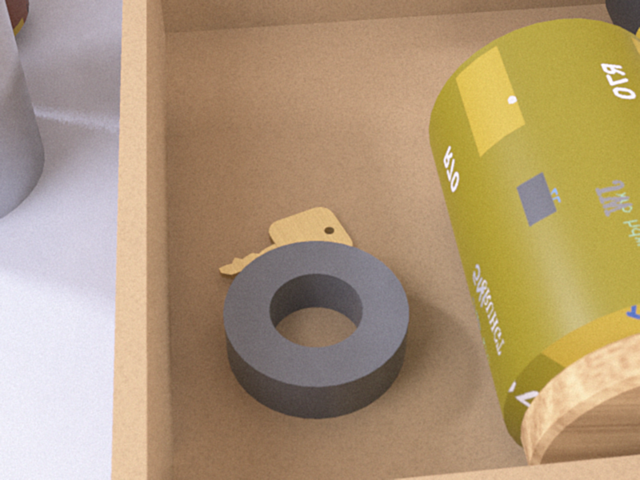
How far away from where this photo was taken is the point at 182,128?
448mm

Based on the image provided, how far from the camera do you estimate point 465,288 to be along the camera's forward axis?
38.9cm

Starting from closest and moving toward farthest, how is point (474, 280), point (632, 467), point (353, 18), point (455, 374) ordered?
point (632, 467) → point (474, 280) → point (455, 374) → point (353, 18)

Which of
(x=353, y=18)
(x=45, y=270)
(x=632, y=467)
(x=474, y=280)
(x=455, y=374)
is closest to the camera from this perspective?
(x=632, y=467)

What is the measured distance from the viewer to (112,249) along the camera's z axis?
406 millimetres

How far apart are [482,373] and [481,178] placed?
0.07 m

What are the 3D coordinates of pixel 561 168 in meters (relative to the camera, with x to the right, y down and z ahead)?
(0.072, -0.021, 0.313)

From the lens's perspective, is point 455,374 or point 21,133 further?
point 21,133

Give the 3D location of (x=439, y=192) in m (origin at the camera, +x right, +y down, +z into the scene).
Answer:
(0.048, -0.019, 0.422)

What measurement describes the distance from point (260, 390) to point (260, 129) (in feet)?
0.46

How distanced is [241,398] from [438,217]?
0.366ft

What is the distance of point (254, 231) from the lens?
1.338 ft

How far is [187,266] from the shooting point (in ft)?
1.30

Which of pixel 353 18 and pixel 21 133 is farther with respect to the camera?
pixel 353 18

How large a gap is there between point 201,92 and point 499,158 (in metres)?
0.18

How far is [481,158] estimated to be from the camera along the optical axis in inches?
13.32

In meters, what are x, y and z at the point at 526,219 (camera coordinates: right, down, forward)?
(0.061, -0.006, 0.311)

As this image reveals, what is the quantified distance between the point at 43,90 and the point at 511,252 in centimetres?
25.0

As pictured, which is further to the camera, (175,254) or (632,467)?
(175,254)

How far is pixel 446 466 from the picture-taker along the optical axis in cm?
33.9

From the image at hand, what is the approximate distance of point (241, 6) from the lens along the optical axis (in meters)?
0.49

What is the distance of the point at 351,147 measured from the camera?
1.443 feet

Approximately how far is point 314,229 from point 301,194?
0.02 metres
